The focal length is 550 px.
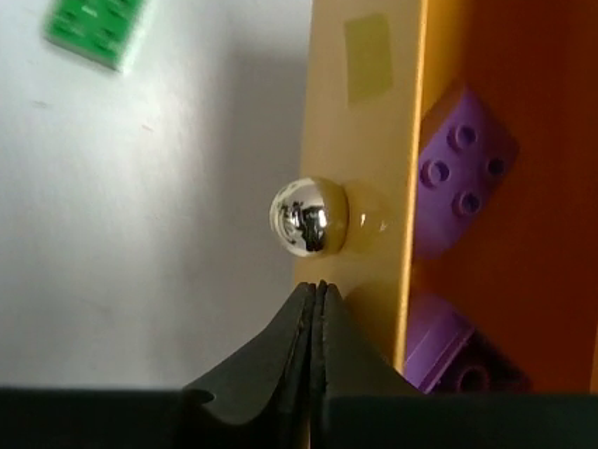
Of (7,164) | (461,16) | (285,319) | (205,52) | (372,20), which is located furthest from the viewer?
(205,52)

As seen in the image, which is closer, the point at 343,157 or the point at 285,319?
the point at 285,319

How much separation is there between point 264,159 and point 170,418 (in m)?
0.257

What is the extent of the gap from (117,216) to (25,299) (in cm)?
5.5

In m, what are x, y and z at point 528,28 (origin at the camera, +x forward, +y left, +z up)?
(0.201, -0.086, 0.074)

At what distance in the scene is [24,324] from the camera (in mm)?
262

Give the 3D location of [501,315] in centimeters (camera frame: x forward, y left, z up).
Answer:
(20.2, -7.7, -3.4)

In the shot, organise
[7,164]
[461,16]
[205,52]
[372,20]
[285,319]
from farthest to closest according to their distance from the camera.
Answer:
[205,52] → [7,164] → [461,16] → [372,20] → [285,319]

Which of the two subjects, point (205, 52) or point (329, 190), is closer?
point (329, 190)

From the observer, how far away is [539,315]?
20.2cm

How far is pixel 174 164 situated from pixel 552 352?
0.191 m

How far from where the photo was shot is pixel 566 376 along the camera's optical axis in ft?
0.663

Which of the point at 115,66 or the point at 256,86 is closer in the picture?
the point at 115,66

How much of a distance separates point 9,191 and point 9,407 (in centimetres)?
25.2

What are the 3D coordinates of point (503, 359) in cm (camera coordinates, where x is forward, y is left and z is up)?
(18.7, -7.2, -4.7)

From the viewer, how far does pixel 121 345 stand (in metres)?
0.274

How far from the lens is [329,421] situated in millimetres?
33

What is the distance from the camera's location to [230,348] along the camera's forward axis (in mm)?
288

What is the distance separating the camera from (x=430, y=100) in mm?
199

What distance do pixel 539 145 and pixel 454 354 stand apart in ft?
0.284

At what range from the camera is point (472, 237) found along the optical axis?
201mm

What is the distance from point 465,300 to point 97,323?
0.174m

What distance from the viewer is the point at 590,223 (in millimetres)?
201
